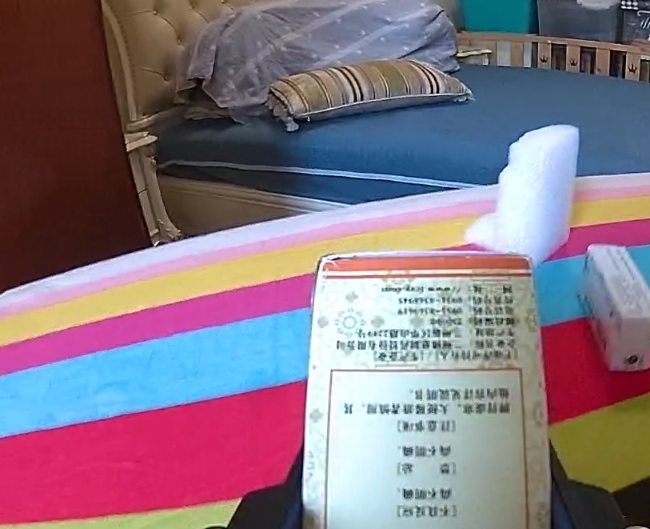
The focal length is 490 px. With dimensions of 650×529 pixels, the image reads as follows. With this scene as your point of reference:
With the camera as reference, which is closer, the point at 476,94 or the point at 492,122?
the point at 492,122

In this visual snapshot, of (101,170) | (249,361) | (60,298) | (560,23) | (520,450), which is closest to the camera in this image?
(520,450)

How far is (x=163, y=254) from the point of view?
41.7cm

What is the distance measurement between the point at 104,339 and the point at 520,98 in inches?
57.44

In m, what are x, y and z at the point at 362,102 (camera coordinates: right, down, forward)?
(0.089, -0.449, 1.318)

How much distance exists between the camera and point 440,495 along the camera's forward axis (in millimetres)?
85

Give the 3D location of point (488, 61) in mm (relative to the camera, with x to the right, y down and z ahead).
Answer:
(1097, -1491, 3192)

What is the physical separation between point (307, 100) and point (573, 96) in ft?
2.898

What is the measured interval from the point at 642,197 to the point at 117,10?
181.6cm

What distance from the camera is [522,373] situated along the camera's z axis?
0.309ft

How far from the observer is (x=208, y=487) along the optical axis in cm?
19.8

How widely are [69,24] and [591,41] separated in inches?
124.19

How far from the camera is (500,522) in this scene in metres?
0.080

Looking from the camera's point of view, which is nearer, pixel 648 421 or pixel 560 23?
pixel 648 421

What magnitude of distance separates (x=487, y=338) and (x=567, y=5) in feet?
11.369

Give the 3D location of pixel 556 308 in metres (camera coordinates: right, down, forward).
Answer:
(0.134, 0.024, 0.264)

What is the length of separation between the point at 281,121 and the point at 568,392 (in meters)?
1.306

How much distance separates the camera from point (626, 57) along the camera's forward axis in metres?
2.541

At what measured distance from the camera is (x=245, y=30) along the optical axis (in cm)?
154.2

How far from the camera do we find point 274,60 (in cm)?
159.4

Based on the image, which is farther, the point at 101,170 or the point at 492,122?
the point at 492,122

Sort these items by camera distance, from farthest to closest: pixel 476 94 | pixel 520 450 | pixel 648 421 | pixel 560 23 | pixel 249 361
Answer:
pixel 560 23, pixel 476 94, pixel 249 361, pixel 648 421, pixel 520 450

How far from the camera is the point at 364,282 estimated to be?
0.112m
